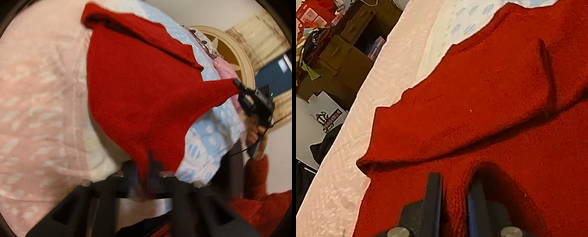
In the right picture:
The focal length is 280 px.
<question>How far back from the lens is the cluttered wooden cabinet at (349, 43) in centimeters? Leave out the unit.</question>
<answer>206.8</answer>
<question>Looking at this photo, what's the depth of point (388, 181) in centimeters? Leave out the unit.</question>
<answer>39.0</answer>
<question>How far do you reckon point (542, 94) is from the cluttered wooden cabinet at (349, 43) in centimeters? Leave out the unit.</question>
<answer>208.1</answer>
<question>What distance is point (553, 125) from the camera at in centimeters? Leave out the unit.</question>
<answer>24.5</answer>
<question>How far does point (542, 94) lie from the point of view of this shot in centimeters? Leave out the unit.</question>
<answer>25.8</answer>
